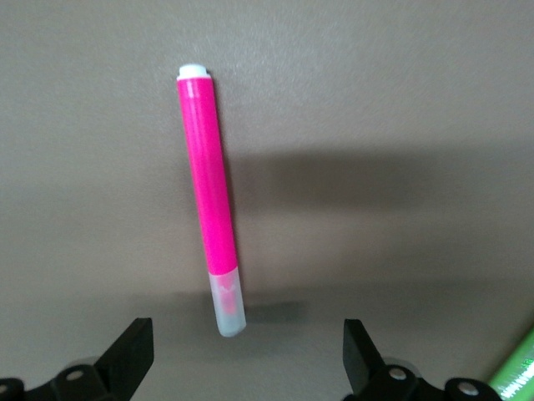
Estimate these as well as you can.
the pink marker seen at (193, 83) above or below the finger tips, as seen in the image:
above
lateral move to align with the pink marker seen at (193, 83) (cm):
2 to the left
